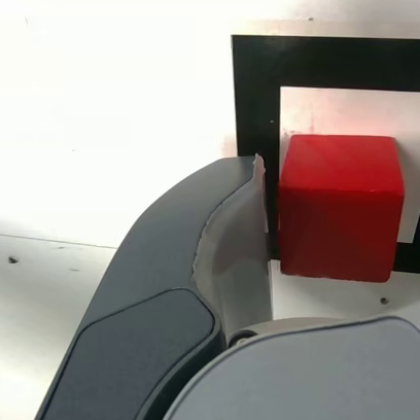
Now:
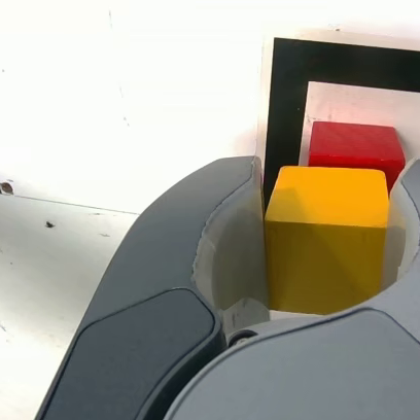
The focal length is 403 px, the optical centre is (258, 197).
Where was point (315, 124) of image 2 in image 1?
[294, 138]
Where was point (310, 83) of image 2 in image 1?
[283, 89]
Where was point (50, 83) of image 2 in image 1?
out of view
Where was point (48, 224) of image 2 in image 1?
[12, 260]
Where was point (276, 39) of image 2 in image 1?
[234, 37]
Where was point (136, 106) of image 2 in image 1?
[81, 128]
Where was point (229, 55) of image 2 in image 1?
[179, 60]
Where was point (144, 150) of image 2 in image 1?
[99, 177]
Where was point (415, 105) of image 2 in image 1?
[418, 108]
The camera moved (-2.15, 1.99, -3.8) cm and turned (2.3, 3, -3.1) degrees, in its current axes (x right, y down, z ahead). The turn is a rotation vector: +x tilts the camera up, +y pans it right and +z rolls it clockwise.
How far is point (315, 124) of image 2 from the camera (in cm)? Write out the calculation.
Same point in image 1: (294, 138)
Lens distortion: small
Corrected for the turn = (294, 138) rotated by (-2.3, -3, 3.1) degrees = (275, 156)
Disparity in x = 275 - 315 = -40 px
Pixels from centre = 275 - 258 = 17 px
Depth = (focal length * move right - pixels from centre * move ahead) / disparity = (403 * (-2.15) - 17 * (-3.8)) / (-40) = (-866.45 - (-64.6)) / (-40) = -801.85 / (-40) = 20.0 cm
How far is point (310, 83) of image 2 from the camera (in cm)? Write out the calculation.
Same point in image 1: (283, 89)
Lens distortion: small
Corrected for the turn = (283, 89) rotated by (-2.3, -3, 3.1) degrees = (267, 107)
Disparity in x = 267 - 310 = -43 px
Pixels from centre = 267 - 258 = 9 px
Depth = (focal length * move right - pixels from centre * move ahead) / disparity = (403 * (-2.15) - 9 * (-3.8)) / (-43) = (-866.45 - (-34.2)) / (-43) = -832.25 / (-43) = 19.4 cm
